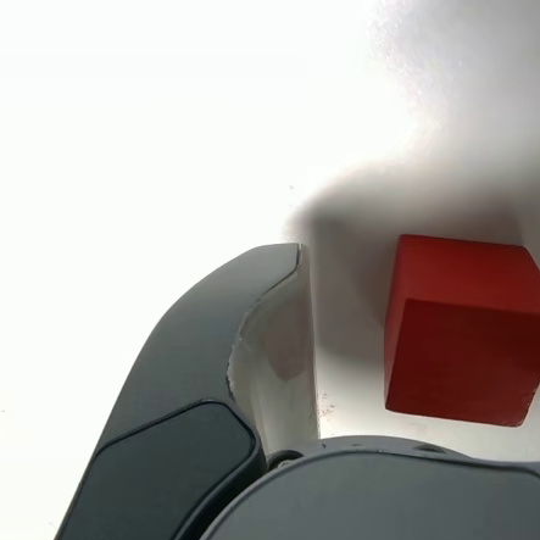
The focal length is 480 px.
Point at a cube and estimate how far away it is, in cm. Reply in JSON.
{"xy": [468, 329], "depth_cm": 12.5}
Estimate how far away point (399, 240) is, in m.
0.155
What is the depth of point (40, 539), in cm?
29.2
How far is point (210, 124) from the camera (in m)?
0.146
